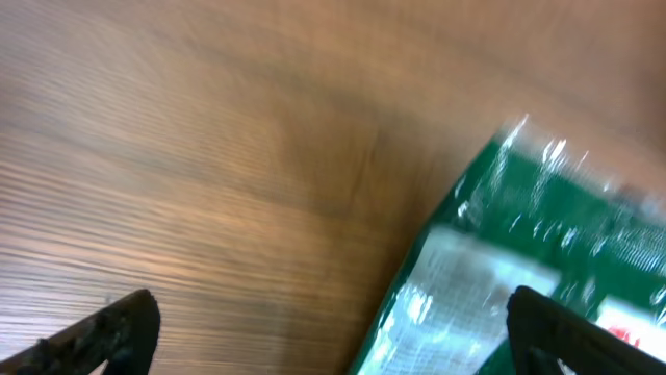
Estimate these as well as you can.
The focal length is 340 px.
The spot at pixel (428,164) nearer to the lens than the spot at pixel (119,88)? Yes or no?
No.
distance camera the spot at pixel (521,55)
0.189m.
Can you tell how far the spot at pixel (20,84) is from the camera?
0.124m.
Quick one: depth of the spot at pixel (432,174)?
0.184m.
